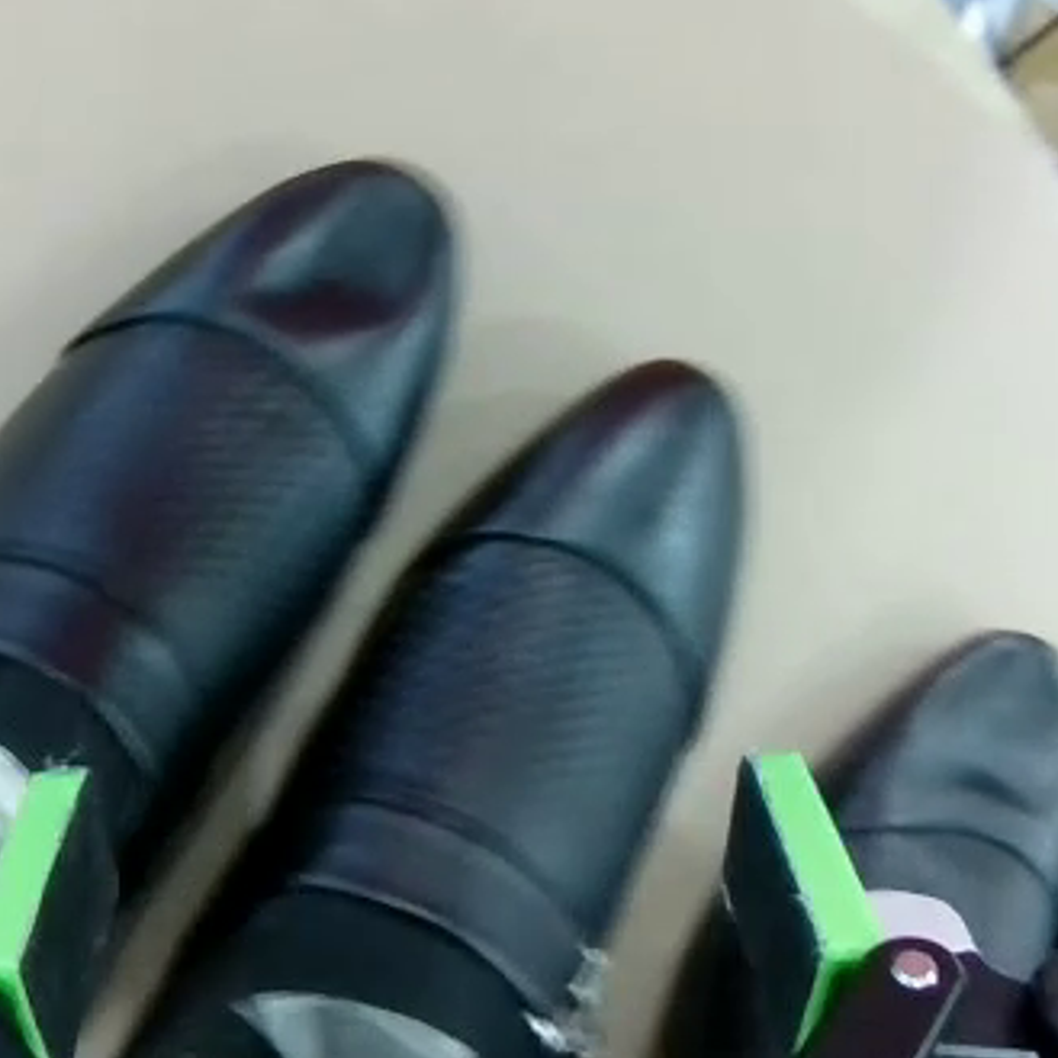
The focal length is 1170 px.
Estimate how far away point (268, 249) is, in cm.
26.9
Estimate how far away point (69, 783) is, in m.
0.125
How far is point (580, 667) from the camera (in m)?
0.245
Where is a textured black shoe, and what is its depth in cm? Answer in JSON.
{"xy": [377, 998], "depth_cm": 18.4}
